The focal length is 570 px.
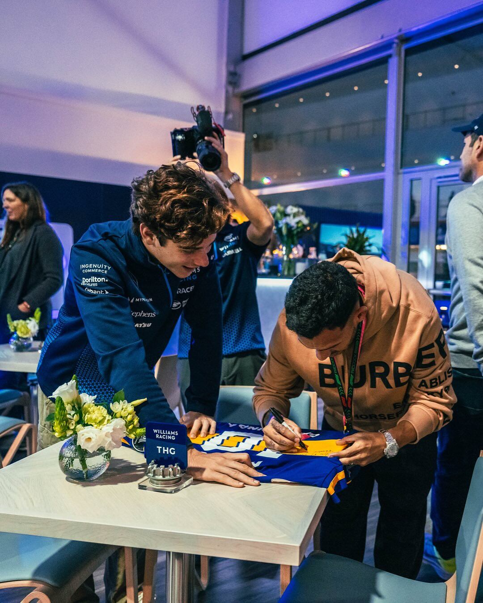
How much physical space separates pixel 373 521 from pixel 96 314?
2.16 meters

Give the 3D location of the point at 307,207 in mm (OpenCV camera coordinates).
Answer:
(826, -1177, 7066)

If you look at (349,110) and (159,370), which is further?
(349,110)

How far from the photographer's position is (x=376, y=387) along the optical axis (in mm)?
1705

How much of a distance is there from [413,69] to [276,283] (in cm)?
263

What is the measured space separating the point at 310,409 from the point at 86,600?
105 cm

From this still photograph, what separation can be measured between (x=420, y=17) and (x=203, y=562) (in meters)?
5.31

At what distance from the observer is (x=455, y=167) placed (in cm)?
538

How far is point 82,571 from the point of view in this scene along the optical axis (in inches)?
57.0

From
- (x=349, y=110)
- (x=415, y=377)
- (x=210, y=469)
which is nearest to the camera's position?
(x=210, y=469)

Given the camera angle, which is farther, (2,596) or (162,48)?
(162,48)

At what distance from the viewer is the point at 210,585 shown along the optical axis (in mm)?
2336

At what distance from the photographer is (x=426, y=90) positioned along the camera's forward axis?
224 inches

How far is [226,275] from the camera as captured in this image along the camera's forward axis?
2820 millimetres

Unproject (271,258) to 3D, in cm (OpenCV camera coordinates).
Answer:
(32, -46, 609)

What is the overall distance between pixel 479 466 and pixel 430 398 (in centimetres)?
36

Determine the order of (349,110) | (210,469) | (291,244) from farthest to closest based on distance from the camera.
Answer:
1. (349,110)
2. (291,244)
3. (210,469)

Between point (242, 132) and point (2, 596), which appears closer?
point (2, 596)

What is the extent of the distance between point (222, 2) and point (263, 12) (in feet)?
1.97

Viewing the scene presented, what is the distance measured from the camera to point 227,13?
7.67 m

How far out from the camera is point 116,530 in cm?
111

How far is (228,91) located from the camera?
781 centimetres

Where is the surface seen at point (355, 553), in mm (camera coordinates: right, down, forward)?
(387, 859, 1934)
